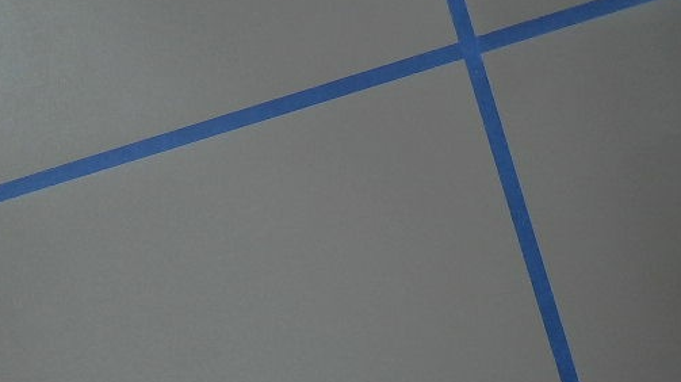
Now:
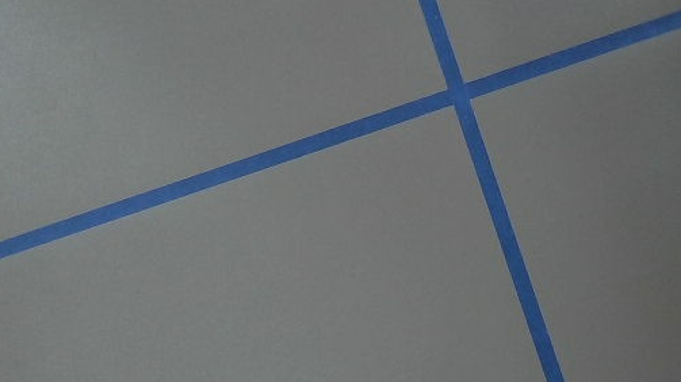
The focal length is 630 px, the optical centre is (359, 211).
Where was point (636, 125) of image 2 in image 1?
[651, 85]
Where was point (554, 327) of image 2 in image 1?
[559, 289]
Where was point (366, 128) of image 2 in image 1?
[373, 79]
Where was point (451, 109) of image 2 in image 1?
[461, 63]
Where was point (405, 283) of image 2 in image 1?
[408, 241]
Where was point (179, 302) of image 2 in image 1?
[175, 255]
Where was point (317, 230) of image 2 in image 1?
[319, 185]
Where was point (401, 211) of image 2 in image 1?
[406, 167]
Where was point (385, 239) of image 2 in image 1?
[389, 195]
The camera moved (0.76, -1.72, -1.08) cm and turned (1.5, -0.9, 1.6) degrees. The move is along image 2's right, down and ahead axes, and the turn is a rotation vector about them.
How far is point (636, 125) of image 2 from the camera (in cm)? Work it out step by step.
Match in image 1: (651, 85)
Lens distortion: small
Without the rotation = (651, 85) rotated by (-1.5, 0.9, -1.6) degrees = (658, 93)
Parallax in y = 93 - 125 = -32 px
Pixels from centre = 93 - 211 = -118 px
Depth = (focal length × move down - pixels from centre × move ahead) / parallax = (630 × (-1.72) - (-118) × (-1.08)) / (-32) = (-1083.6 - 127.44) / (-32) = -1211.04 / (-32) = 37.8 cm
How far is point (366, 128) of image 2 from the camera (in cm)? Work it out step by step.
Match in image 1: (373, 79)
Lens distortion: small
Without the rotation = (373, 79) rotated by (-1.5, 0.9, -1.6) degrees = (379, 96)
Parallax in y = 96 - 128 = -32 px
Pixels from centre = 96 - 211 = -115 px
Depth = (focal length × move down - pixels from centre × move ahead) / parallax = (630 × (-1.72) - (-115) × (-1.08)) / (-32) = (-1083.6 - 124.2) / (-32) = -1207.8 / (-32) = 37.7 cm
